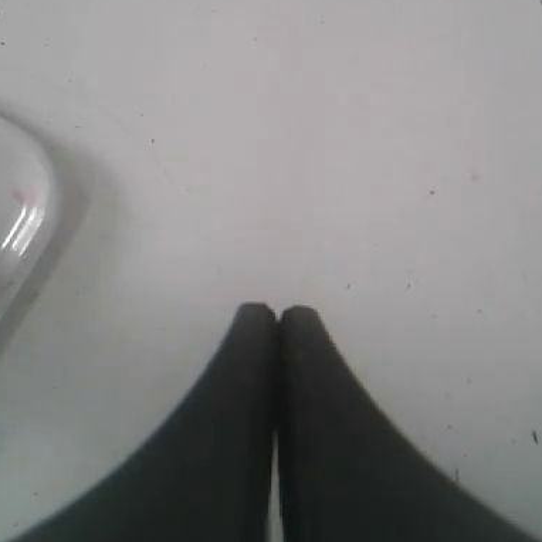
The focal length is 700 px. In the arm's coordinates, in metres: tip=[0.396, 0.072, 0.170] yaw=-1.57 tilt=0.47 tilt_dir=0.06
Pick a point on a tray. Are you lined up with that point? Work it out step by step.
Tray: pixel (12, 237)
Going straight down, the gripper lands at: (279, 303)
Error right in the image: about -0.109 m
Error up in the image: about 0.025 m
Image right, in the arm's axes = (cos(yaw), sin(yaw)) = (cos(-1.57), sin(-1.57)) = (0.001, -1.000)
Image up, in the arm's axes = (-sin(yaw), cos(yaw)) = (1.000, 0.001)
Move = error right * image right + error up * image up = -0.109 * (0.001, -1.000) + 0.025 * (1.000, 0.001) = (0.025, 0.109) m
New position = tip + move = (0.396, 0.072) + (0.025, 0.109) = (0.421, 0.181) m
Length of the move = sqrt(0.025^2 + 0.109^2) = 0.112 m
Lined up (within 0.02 m)? 0.112 >= 0.02, so no
